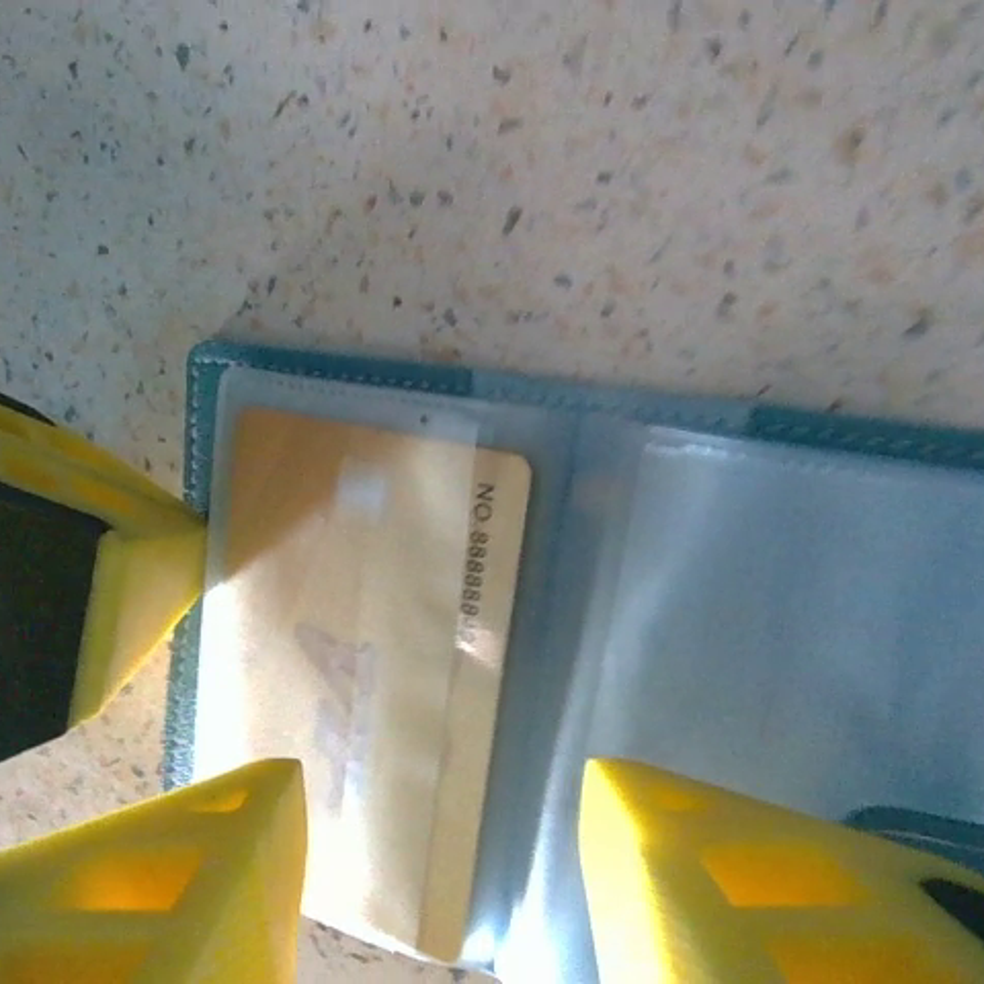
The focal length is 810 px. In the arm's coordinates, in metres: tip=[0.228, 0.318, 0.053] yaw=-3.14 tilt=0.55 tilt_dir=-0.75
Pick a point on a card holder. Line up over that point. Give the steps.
Card holder: pixel (818, 613)
Where the gripper would land: (529, 707)
Gap right in the image ≈ 0.040 m
Gap up in the image ≈ 0.016 m
Image right, in the arm's axes = (cos(yaw), sin(yaw)) = (cos(-3.14), sin(-3.14)) = (-1.000, -0.002)
Image up, in the arm's axes = (-sin(yaw), cos(yaw)) = (0.002, -1.000)
Move = gap right * image right + gap up * image up = 0.040 * (-1.000, -0.002) + 0.016 * (0.002, -1.000) = (-0.040, -0.016) m
Goal = tip + move = (0.228, 0.318) + (-0.040, -0.016) = (0.188, 0.302) m
Length of the move = sqrt((-0.040)^2 + (-0.016)^2) = 0.043 m
Already lined up (within 0.02 m)? 0.043 >= 0.02, so no
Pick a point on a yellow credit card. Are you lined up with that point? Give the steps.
Yellow credit card: pixel (372, 542)
Where the gripper would land: (529, 707)
Gap right in the image ≈ -0.025 m
Gap up in the image ≈ 0.024 m
Image right, in the arm's axes = (cos(yaw), sin(yaw)) = (cos(-3.14), sin(-3.14)) = (-1.000, -0.002)
Image up, in the arm's axes = (-sin(yaw), cos(yaw)) = (0.002, -1.000)
Move = gap right * image right + gap up * image up = -0.025 * (-1.000, -0.002) + 0.024 * (0.002, -1.000) = (0.025, -0.024) m
Goal = tip + move = (0.228, 0.318) + (0.025, -0.024) = (0.253, 0.294) m
Length of the move = sqrt(0.025^2 + (-0.024)^2) = 0.035 m
Lined up (within 0.02 m)? 0.035 >= 0.02, so no
